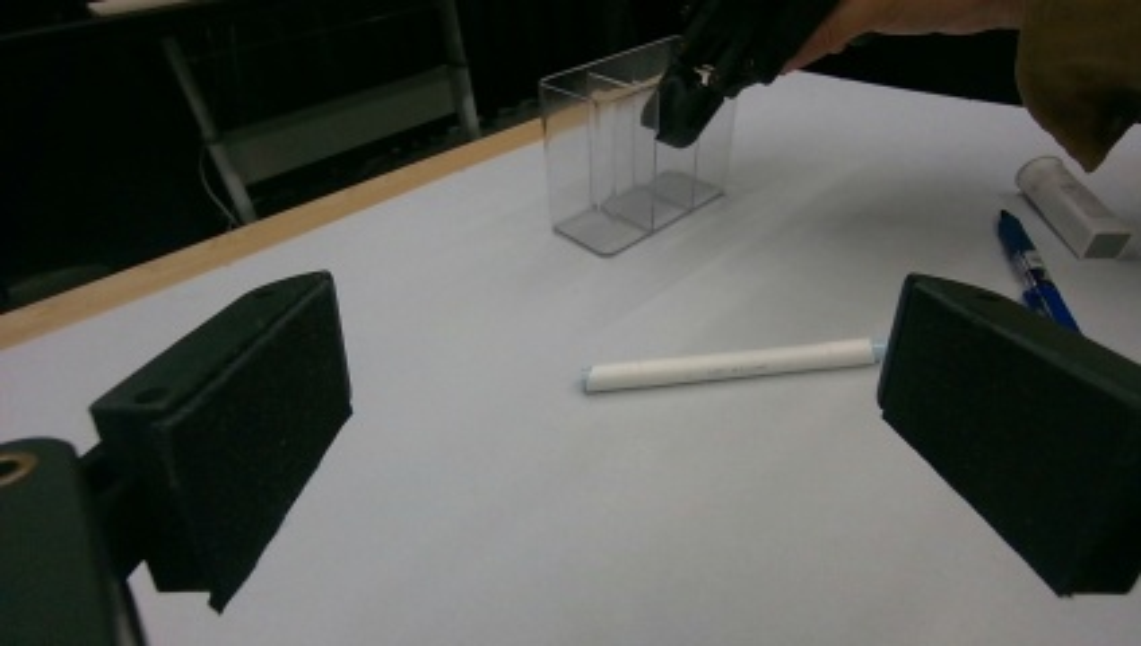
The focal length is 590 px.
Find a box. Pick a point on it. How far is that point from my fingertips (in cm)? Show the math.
Where the fingertips would meet: pixel (623, 356), depth ≈ 11.2 cm
Box: pixel (633, 162), depth ≈ 37.1 cm
Ahead = object depth - fingertip depth = 37.1 - 11.2 = 25.9 cm
Right of the fingertips ≈ 3.1 cm
Down from the fingertips ≈ -10.8 cm
Distance = sqrt(ahead^2 + right^2 + down^2) = sqrt(25.9^2 + 3.1^2 + (-10.8)^2) = 28.2 cm
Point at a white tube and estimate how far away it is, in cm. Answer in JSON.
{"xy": [727, 364], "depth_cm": 27.9}
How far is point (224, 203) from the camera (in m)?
1.706
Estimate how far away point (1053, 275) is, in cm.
32.3
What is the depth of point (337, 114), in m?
1.733
